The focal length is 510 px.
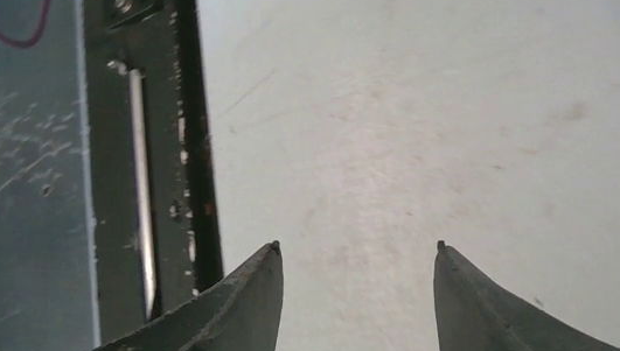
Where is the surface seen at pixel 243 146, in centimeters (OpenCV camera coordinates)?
(-5.0, -2.2, 39.9)

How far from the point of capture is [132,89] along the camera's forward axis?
1.537 feet

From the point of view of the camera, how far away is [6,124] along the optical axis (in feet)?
1.892

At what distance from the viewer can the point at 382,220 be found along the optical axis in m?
0.329

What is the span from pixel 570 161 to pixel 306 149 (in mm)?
177

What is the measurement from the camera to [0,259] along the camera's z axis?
56.2cm

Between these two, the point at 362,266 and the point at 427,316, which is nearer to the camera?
the point at 427,316

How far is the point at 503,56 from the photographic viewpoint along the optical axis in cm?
29.4

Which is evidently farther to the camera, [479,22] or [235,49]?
[235,49]

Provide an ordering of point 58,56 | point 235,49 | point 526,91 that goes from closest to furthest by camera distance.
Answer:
point 526,91
point 235,49
point 58,56

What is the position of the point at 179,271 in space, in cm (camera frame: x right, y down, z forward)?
(-10.6, 7.9, 42.1)

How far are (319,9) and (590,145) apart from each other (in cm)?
20.9

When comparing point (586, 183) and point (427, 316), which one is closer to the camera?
point (586, 183)

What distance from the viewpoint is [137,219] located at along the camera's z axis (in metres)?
0.450

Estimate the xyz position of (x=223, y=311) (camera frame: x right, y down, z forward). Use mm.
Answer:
(-16, 25, 94)

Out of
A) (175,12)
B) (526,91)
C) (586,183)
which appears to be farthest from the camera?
(175,12)

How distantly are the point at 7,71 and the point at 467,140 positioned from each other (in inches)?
20.27

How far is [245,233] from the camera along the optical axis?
390mm

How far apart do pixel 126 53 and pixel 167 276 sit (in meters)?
0.206

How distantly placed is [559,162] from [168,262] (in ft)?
1.023

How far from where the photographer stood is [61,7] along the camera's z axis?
0.539m

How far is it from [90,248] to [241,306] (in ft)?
1.411

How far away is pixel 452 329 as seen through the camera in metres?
0.112
